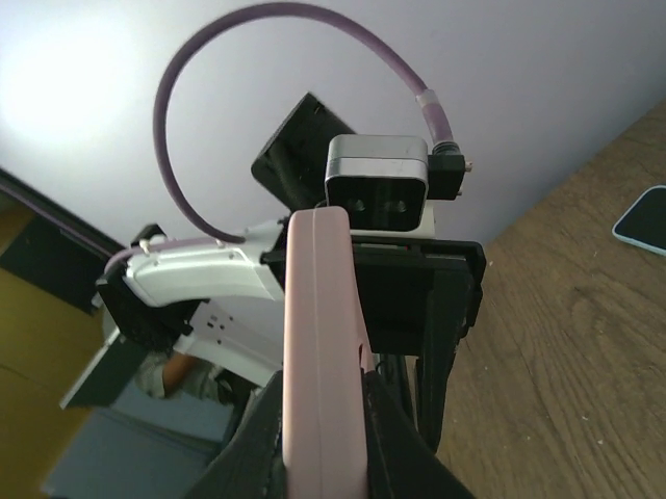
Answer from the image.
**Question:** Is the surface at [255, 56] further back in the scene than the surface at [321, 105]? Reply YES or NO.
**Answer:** YES

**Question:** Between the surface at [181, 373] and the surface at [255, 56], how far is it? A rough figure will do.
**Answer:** About 1064 mm apart.

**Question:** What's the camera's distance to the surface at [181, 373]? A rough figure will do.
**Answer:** That's 1325 mm.

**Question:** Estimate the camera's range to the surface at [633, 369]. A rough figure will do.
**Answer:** About 387 mm from the camera.

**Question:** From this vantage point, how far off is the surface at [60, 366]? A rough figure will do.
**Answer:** About 3005 mm.

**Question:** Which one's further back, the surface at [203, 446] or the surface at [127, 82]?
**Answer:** The surface at [203, 446], it's more distant.

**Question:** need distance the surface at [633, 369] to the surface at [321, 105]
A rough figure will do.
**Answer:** It comes to 385 mm.

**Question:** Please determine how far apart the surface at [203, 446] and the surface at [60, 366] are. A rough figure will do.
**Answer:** Roughly 1267 mm in a straight line.

